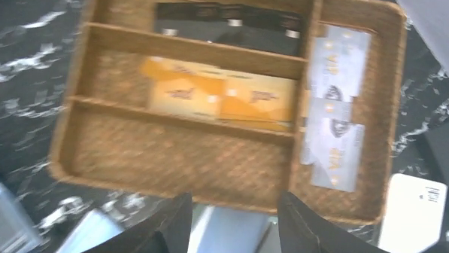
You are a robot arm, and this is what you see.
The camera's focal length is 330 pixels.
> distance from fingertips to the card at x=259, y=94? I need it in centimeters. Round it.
27
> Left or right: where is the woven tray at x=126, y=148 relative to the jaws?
left
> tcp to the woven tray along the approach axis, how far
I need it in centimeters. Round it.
18
